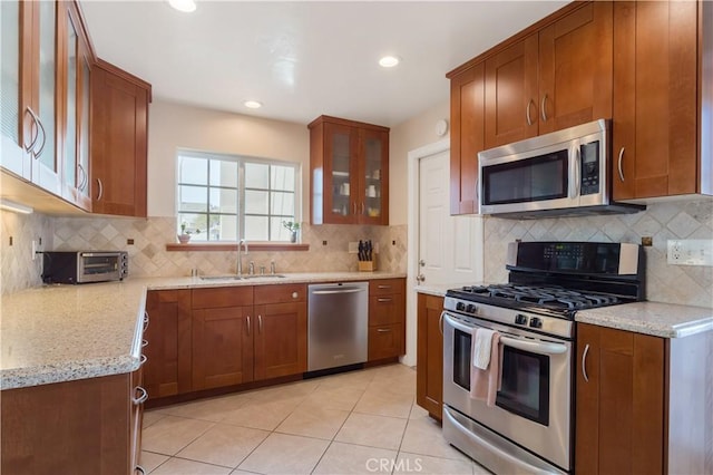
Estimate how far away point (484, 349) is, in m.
1.917
